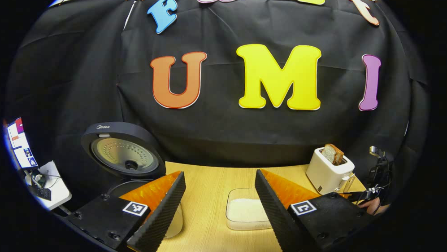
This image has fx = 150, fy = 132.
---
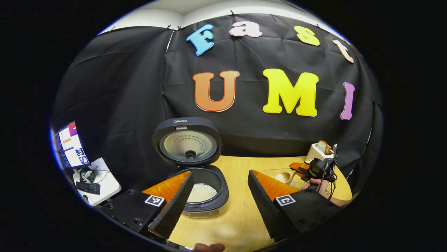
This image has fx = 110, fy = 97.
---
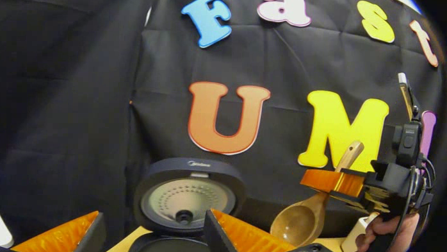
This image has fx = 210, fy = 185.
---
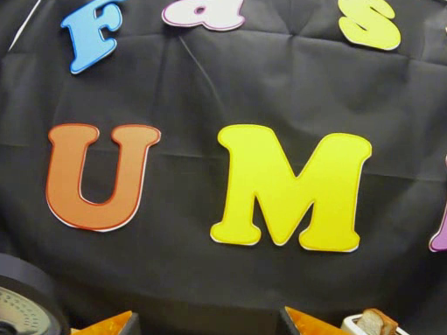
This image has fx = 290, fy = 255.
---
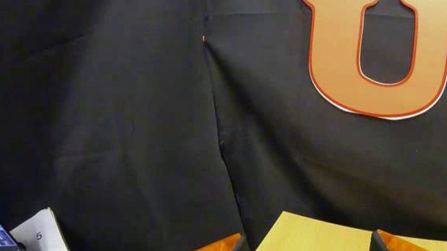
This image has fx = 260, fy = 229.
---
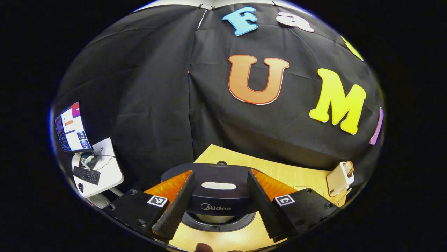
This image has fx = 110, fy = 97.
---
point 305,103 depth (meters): 0.383
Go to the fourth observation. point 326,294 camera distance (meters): 0.529
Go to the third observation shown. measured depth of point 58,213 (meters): 0.569
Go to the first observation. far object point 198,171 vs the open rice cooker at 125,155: point 198,171
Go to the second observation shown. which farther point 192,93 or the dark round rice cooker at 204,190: point 192,93
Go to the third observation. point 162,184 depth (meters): 0.318
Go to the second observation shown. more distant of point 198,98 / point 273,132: point 198,98
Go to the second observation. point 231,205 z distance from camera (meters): 0.345
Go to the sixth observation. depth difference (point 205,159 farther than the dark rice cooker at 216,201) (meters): 0.474
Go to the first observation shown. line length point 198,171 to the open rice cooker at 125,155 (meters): 0.406
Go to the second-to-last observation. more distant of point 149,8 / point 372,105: point 149,8
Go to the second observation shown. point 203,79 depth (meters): 0.654
